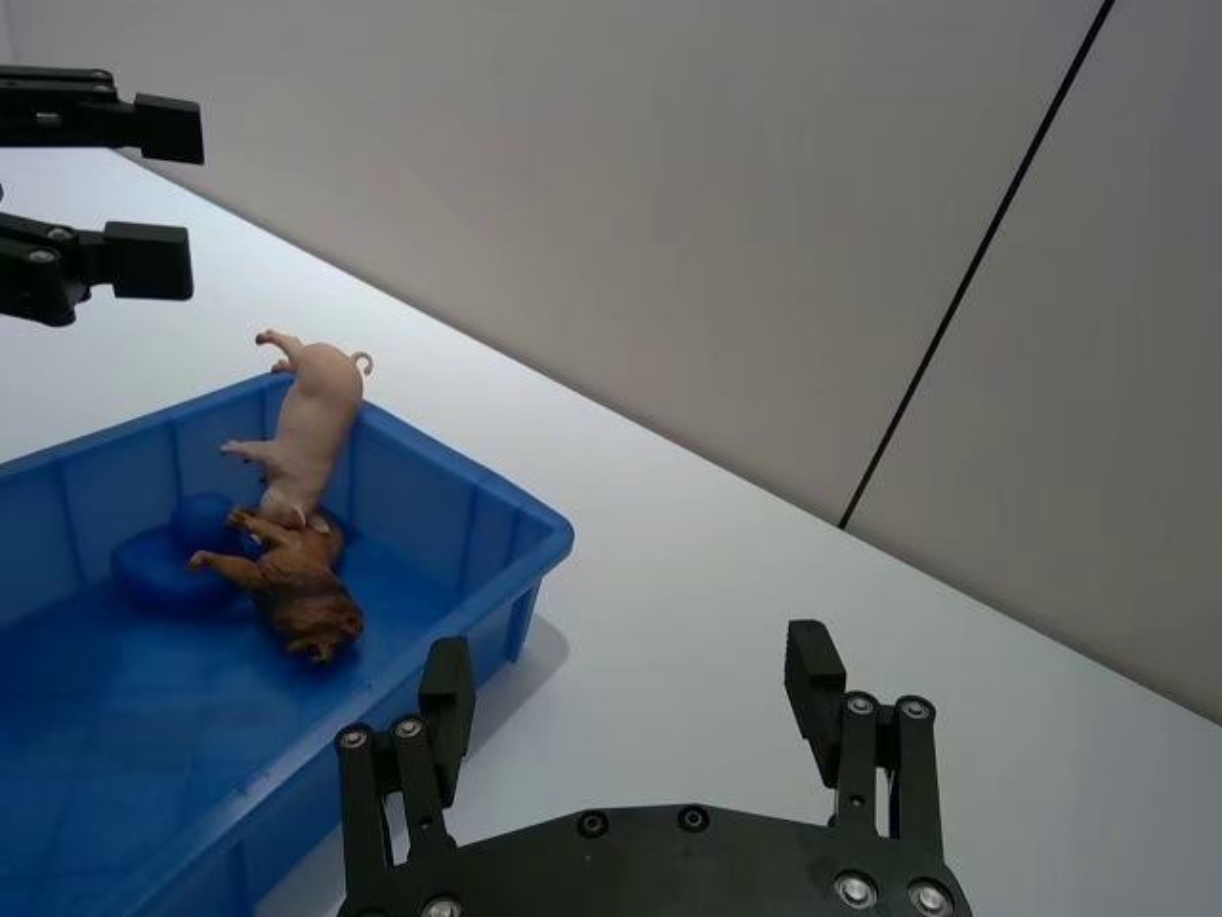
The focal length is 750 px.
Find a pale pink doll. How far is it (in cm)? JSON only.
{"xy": [310, 423], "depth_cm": 33.8}
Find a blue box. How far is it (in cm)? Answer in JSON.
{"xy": [482, 501], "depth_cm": 34.0}
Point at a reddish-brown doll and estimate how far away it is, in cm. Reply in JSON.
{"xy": [298, 591], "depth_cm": 31.3}
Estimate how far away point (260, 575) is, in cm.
31.6
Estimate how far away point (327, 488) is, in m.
0.355
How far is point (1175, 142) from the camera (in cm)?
35.1
